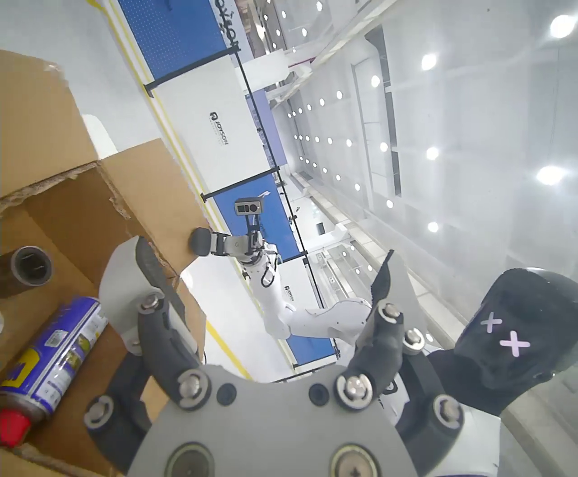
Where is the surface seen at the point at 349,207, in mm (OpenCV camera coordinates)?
(2489, -1192, 7323)

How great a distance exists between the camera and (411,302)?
9.0 centimetres

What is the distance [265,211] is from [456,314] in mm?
5227

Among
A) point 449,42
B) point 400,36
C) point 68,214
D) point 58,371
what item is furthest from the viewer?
point 400,36

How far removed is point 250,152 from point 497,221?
14.191ft

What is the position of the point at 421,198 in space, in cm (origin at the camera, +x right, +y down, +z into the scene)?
(323.5, -96.4, 471.8)

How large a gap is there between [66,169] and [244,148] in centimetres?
273.1

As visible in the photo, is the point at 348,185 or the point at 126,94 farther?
the point at 348,185

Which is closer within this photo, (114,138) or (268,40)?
(114,138)

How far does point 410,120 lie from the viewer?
4.183m

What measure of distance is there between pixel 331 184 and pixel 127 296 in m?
8.042

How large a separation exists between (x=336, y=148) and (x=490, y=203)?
419.8cm

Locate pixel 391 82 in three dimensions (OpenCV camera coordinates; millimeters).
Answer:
(2329, -3229, 4195)

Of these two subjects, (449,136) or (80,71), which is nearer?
(80,71)

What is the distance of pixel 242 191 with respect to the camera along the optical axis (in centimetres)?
307.2

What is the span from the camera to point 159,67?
2282 mm

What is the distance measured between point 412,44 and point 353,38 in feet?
4.811

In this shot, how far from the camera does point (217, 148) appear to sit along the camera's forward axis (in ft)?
8.913

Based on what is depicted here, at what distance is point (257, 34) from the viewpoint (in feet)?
16.555

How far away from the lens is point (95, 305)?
0.315 m

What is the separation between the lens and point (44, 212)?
303 millimetres

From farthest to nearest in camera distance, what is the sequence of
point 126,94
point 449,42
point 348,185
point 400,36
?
point 348,185
point 400,36
point 449,42
point 126,94

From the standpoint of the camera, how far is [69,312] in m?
0.290
